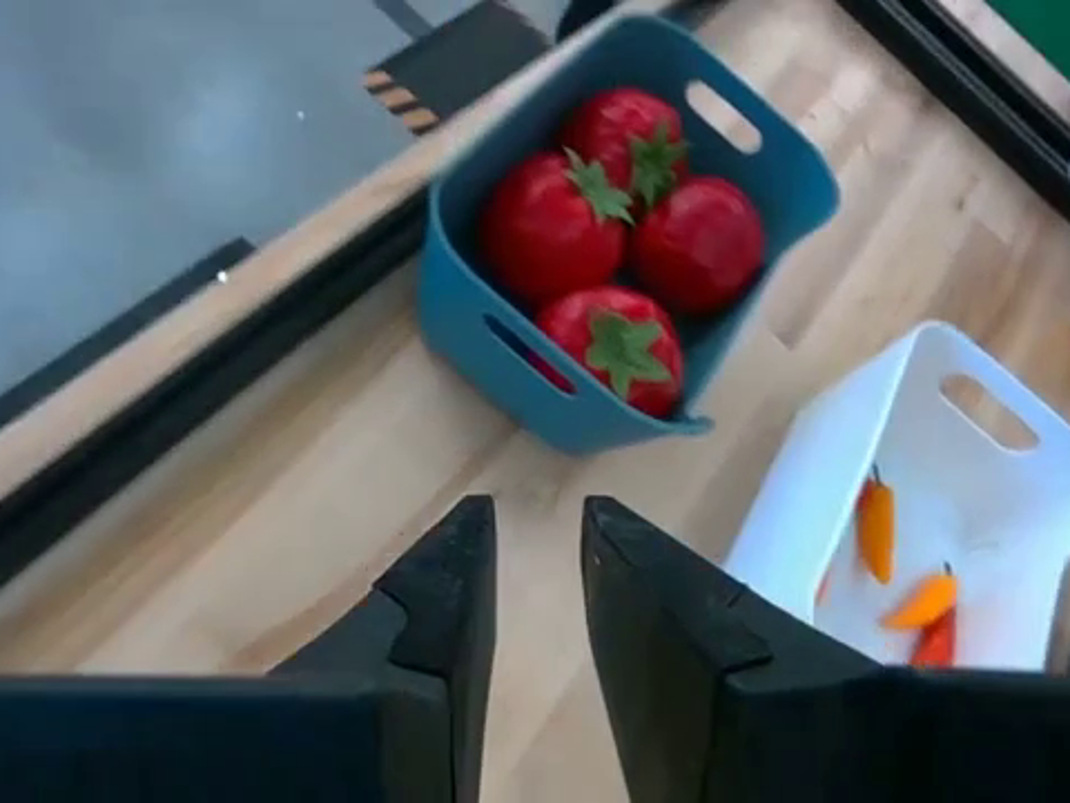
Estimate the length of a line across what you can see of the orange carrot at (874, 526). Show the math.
Real size ≈ 5.9 cm
Opposite edges: (874, 469), (874, 576)
Size in the image = 576 − 469 = 107 px
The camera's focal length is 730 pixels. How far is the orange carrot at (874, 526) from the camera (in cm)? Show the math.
Depth = focal length × real size / size in the image = 730 × 5.9 / 107 = 40.3 cm
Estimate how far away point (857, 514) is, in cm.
38.2
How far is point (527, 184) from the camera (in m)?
0.315
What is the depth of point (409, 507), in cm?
30.8
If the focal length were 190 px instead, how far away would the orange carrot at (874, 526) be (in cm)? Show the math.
Depth = focal length × real size / size in the image = 190 × 5.9 / 107 = 10.5 cm
